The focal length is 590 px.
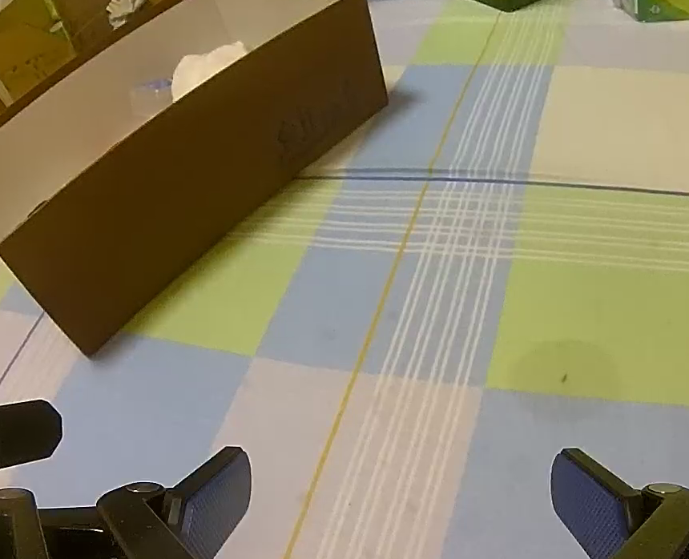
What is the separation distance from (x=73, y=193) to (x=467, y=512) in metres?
0.303

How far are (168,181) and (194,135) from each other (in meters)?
0.037

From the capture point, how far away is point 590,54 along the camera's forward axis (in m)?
0.520

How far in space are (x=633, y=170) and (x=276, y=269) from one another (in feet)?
0.895

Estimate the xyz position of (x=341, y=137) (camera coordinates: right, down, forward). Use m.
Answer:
(-0.004, -0.124, 0.514)

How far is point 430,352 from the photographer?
0.347 m

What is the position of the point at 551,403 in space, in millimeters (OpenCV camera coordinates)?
(110, 66, 303)

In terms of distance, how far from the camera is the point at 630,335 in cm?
31.6

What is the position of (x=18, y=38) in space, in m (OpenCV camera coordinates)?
(-0.746, -0.549, 1.134)

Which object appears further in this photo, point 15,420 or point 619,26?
point 619,26

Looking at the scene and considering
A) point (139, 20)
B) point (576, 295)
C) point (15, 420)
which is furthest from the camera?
point (139, 20)

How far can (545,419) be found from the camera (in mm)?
297

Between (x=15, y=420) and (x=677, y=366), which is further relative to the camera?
(x=677, y=366)

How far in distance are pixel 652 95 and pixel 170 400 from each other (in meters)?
0.457

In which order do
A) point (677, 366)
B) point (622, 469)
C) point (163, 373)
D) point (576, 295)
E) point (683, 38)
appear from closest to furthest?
point (622, 469) < point (677, 366) < point (576, 295) < point (163, 373) < point (683, 38)

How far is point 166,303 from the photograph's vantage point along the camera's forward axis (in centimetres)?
43.3

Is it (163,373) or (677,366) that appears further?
(163,373)

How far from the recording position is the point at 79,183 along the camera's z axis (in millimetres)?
358

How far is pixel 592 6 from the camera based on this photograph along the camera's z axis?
0.585 m

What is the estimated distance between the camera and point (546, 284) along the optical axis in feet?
1.170

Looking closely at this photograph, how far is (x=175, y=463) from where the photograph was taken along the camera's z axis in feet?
1.107

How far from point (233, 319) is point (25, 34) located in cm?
113.1

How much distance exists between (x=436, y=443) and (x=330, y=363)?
8.6 centimetres
